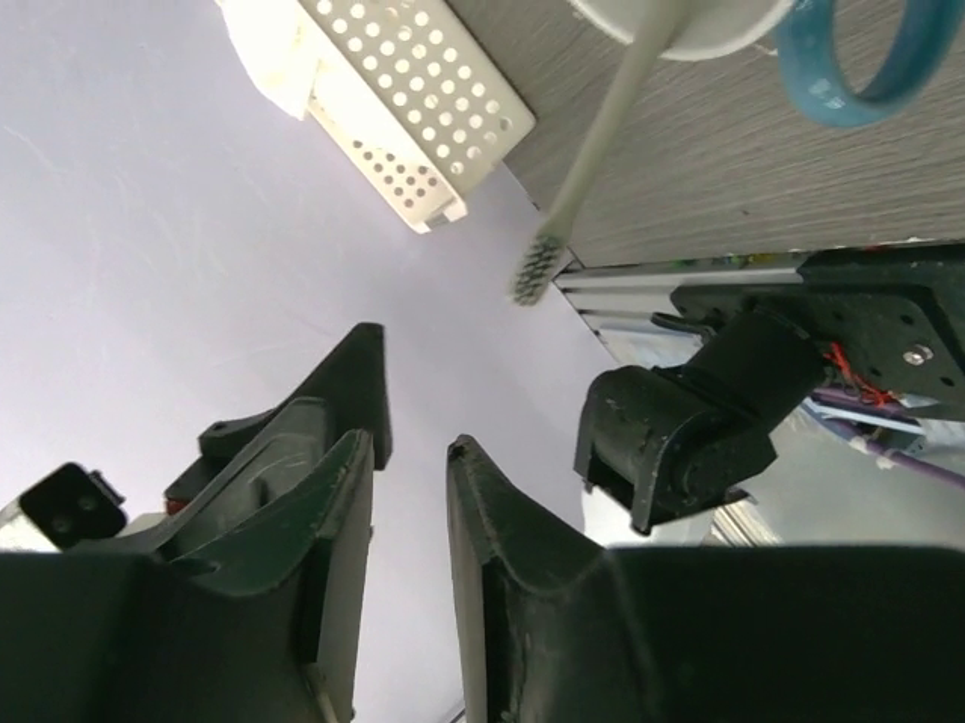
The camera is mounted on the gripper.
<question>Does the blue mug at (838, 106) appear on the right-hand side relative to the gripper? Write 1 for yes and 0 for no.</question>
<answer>1</answer>
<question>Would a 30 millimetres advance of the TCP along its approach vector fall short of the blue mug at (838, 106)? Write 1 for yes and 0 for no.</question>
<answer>1</answer>
